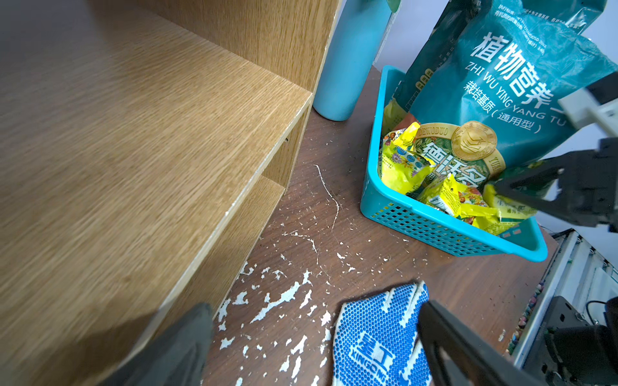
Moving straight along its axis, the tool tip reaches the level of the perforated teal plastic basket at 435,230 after 7.7 in.
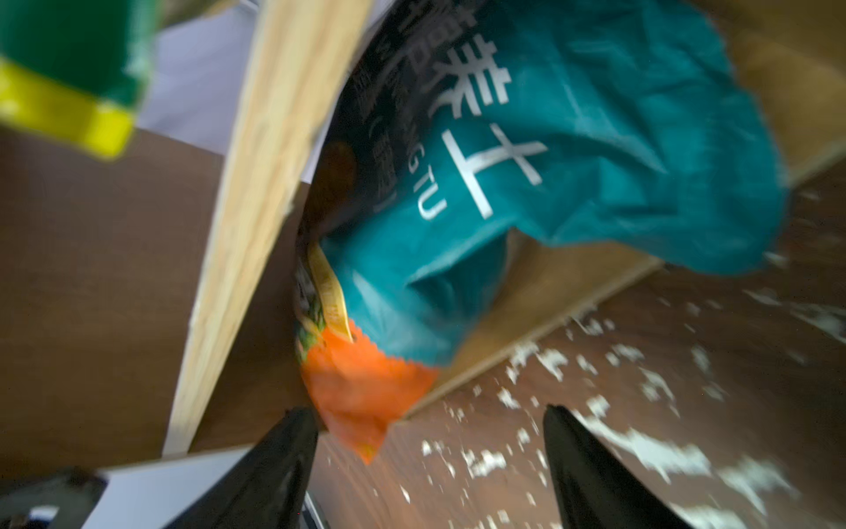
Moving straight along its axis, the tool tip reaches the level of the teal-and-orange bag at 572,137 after 1.4 in.
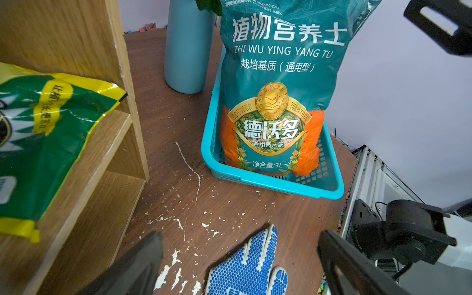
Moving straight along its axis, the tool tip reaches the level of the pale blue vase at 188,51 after 12.5 in.
